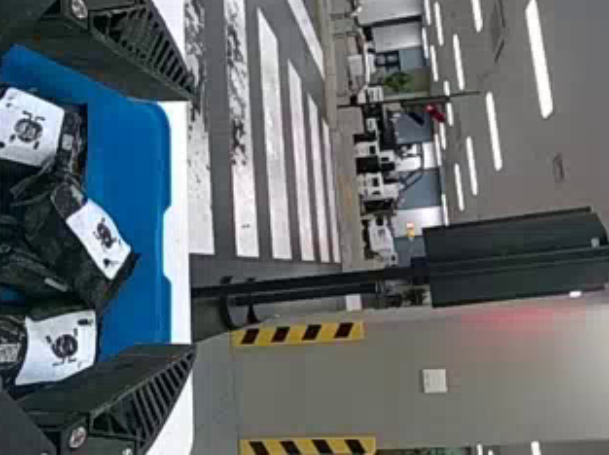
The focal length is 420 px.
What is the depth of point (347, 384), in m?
2.41
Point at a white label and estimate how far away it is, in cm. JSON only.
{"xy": [90, 224], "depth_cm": 37.4}
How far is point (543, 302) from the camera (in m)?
2.54
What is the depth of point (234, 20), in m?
3.13
